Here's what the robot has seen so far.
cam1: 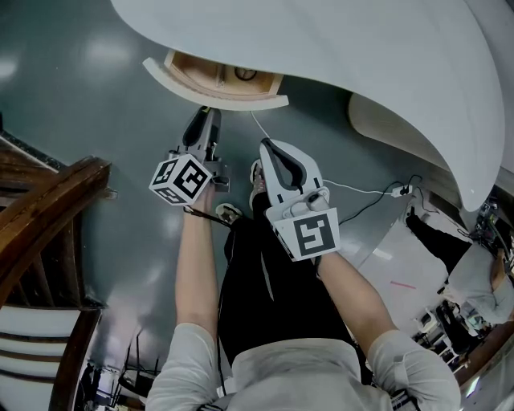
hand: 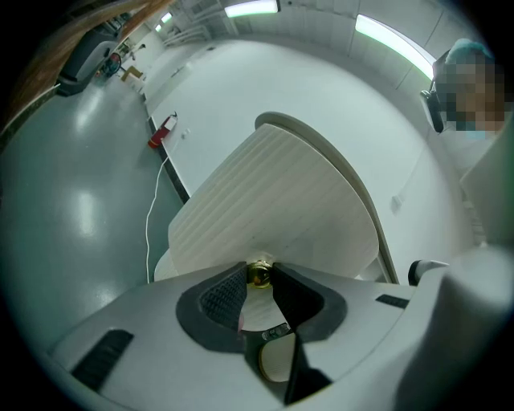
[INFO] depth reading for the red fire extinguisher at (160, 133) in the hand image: 0.990 m
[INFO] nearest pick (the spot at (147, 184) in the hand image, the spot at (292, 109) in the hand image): The spot at (147, 184) in the hand image
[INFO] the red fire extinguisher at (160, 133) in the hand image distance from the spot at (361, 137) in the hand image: 1.891 m
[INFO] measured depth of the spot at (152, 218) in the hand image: 0.589 m
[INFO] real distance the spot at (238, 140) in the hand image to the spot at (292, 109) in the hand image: 0.521 m
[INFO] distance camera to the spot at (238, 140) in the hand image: 0.904 m
